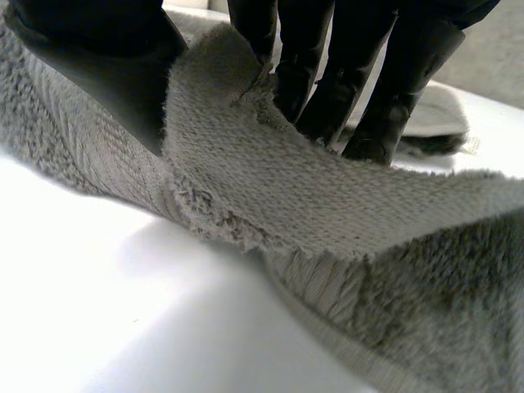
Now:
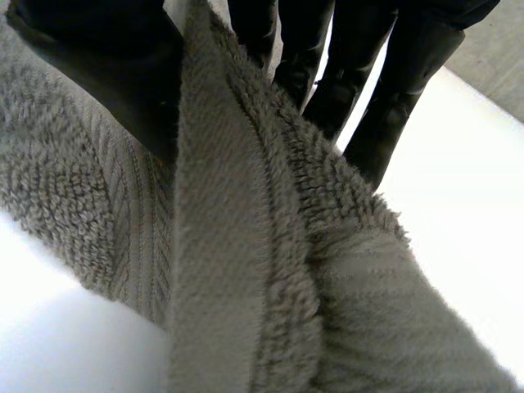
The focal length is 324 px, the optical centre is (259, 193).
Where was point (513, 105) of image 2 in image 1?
[444, 74]
